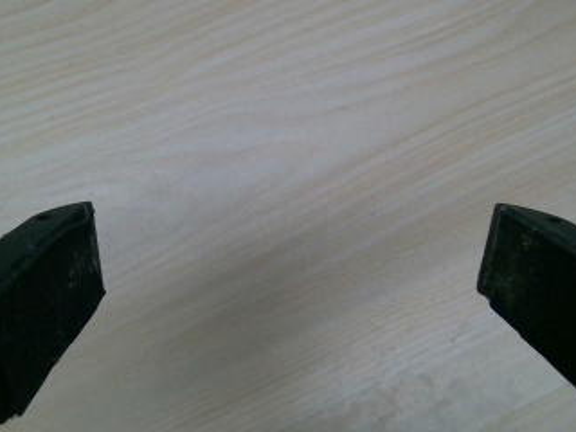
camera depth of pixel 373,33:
0.20 m
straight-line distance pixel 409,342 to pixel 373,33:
0.15 m
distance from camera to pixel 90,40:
0.18 m
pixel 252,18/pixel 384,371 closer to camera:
pixel 384,371
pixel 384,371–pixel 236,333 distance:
0.06 m
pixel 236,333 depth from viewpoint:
0.16 m
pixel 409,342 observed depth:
0.16 m
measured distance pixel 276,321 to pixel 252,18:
0.14 m
